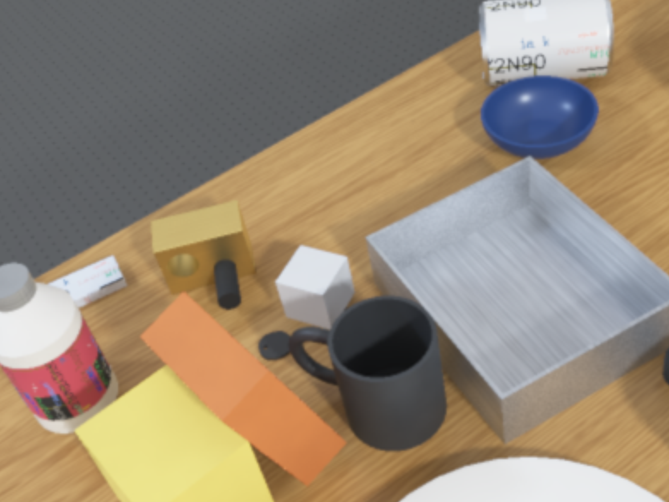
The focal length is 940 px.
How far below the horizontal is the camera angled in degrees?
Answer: 44
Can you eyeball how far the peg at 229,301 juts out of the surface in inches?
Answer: 1.4
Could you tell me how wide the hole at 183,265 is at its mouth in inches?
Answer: 0.9
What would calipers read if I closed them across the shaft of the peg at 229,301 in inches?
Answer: 0.7
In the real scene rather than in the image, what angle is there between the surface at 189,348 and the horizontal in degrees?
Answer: 17
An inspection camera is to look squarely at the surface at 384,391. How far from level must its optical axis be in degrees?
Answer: 0
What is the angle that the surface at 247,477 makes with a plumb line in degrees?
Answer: 0
